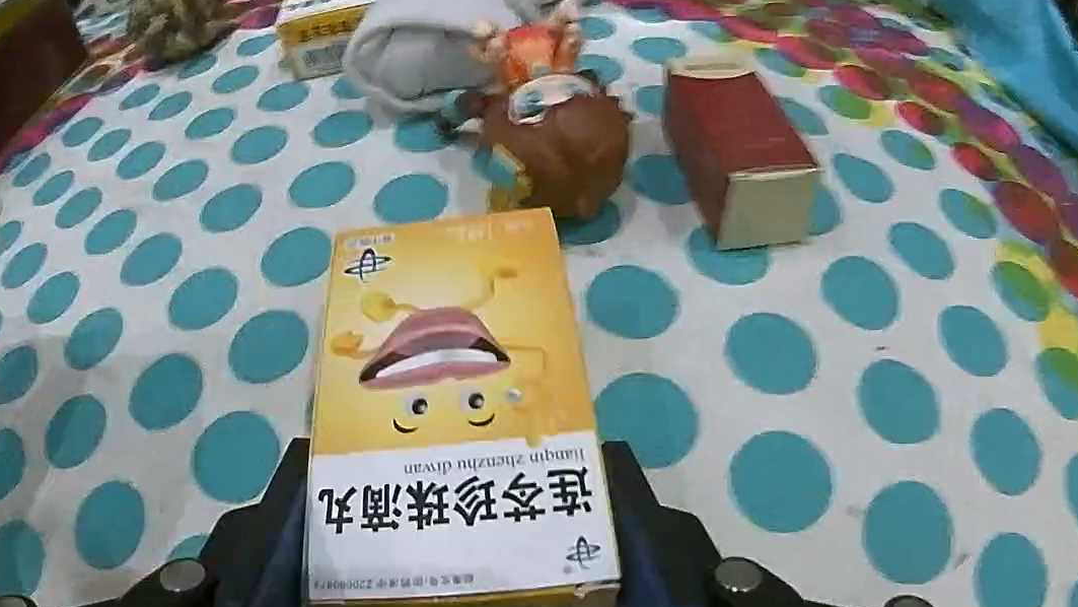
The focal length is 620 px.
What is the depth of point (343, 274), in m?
0.134
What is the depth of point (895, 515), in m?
0.107
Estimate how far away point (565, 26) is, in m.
0.169
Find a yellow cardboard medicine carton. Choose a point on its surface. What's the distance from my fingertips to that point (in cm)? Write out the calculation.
Where the fingertips would meet: pixel (464, 467), depth ≈ 12.9 cm
Yellow cardboard medicine carton: pixel (456, 408), depth ≈ 10.9 cm
Forward = object depth - fingertip depth = 10.9 - 12.9 = -2.0 cm
Right of the fingertips ≈ -0.1 cm
Down from the fingertips ≈ -1.7 cm
Distance = sqrt(forward^2 + right^2 + down^2) = sqrt((-2.0)^2 + (-0.1)^2 + (-1.7)^2) = 2.6 cm
